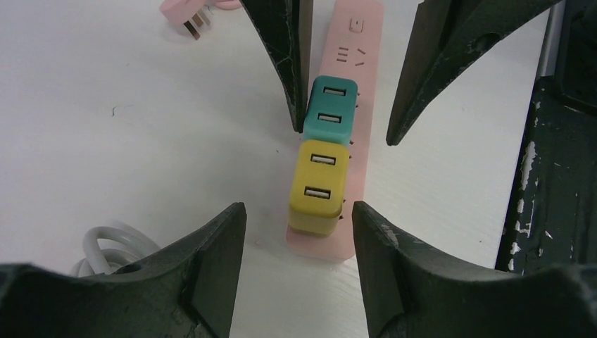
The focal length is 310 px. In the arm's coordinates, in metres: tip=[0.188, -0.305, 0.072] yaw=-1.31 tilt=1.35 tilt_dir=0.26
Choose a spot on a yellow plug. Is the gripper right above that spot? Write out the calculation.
Yellow plug: at (318, 185)
Going straight down, the gripper lands at: (299, 207)
Offset right in the image ≈ 0.008 m
Offset up in the image ≈ 0.008 m
Image right, in the arm's axes = (cos(yaw), sin(yaw)) = (cos(-1.31), sin(-1.31)) = (0.258, -0.966)
Image up, in the arm's axes = (-sin(yaw), cos(yaw)) = (0.966, 0.258)
Move = offset right · image right + offset up · image up = 0.008 · (0.258, -0.966) + 0.008 · (0.966, 0.258) = (0.010, -0.006) m
Target = tip + move = (0.188, -0.305) + (0.010, -0.006) = (0.198, -0.311) m
Length of the move = √(0.010² + (-0.006)²) = 0.012 m
Lined up (within 0.02 m)? 0.012 < 0.02, so yes
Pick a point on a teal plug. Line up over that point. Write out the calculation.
Teal plug: at (329, 108)
Going straight down, the gripper lands at: (299, 207)
Offset right in the image ≈ 0.016 m
Offset up in the image ≈ 0.052 m
Image right, in the arm's axes = (cos(yaw), sin(yaw)) = (cos(-1.31), sin(-1.31)) = (0.258, -0.966)
Image up, in the arm's axes = (-sin(yaw), cos(yaw)) = (0.966, 0.258)
Move = offset right · image right + offset up · image up = 0.016 · (0.258, -0.966) + 0.052 · (0.966, 0.258) = (0.054, -0.002) m
Target = tip + move = (0.188, -0.305) + (0.054, -0.002) = (0.242, -0.307) m
Length of the move = √(0.054² + (-0.002)²) = 0.054 m
Lined up before moving (within 0.02 m)? 0.054 ≥ 0.02, so no
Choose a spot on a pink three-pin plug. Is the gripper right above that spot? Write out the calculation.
Pink three-pin plug: at (185, 15)
Going straight down, the gripper lands at: (299, 207)
Offset right in the image ≈ -0.096 m
Offset up in the image ≈ 0.179 m
Image right, in the arm's axes = (cos(yaw), sin(yaw)) = (cos(-1.31), sin(-1.31)) = (0.258, -0.966)
Image up, in the arm's axes = (-sin(yaw), cos(yaw)) = (0.966, 0.258)
Move = offset right · image right + offset up · image up = -0.096 · (0.258, -0.966) + 0.179 · (0.966, 0.258) = (0.148, 0.139) m
Target = tip + move = (0.188, -0.305) + (0.148, 0.139) = (0.336, -0.166) m
Length of the move = √(0.148² + 0.139²) = 0.203 m
Lined up (within 0.02 m)? 0.203 ≥ 0.02, so no
